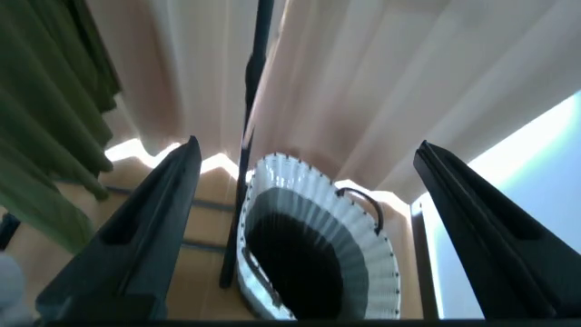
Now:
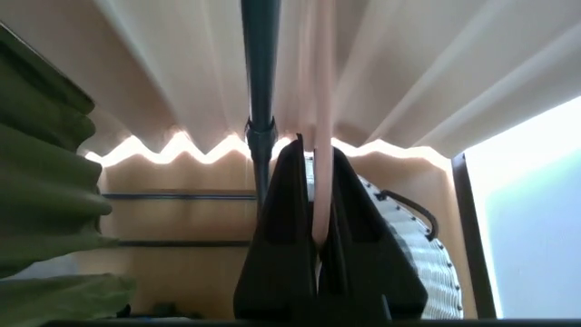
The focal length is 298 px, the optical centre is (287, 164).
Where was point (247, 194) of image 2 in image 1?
[225, 206]
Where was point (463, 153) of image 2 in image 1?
[419, 200]
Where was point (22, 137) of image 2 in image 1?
[73, 78]
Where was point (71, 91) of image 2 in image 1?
[109, 70]
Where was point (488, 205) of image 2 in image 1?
[440, 248]
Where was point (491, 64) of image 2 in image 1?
[430, 109]
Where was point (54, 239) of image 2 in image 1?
[67, 160]
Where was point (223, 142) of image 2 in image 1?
[213, 157]
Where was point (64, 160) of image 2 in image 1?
[91, 110]
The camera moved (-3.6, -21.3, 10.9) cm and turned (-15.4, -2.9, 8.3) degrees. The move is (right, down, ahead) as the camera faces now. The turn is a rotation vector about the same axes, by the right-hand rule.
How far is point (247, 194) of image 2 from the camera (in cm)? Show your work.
Match in image 1: (225, 206)
Lens distortion: small
With the camera's turn undone = (225, 206) rotated by (15.4, 2.9, -8.3) degrees = (242, 133)
Disparity in y = 133 - 194 = -61 px
Pixels from centre = 133 - 164 = -31 px
Depth = (focal length · move down - pixels from centre · move ahead) / disparity = (298 · (-21.3) - (-31) · 10.9) / (-61) = (-6347.4 - (-337.9)) / (-61) = -6009.5 / (-61) = 98.5 cm
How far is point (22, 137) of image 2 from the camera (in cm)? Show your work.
Match in image 1: (73, 78)
Lens distortion: small
With the camera's turn undone = (73, 78) rotated by (15.4, 2.9, -8.3) degrees = (57, 22)
Disparity in y = 22 - 137 = -115 px
Pixels from centre = 22 - 164 = -142 px
Depth = (focal length · move down - pixels from centre · move ahead) / disparity = (298 · (-21.3) - (-142) · 10.9) / (-115) = (-6347.4 - (-1547.8)) / (-115) = -4799.6 / (-115) = 41.7 cm
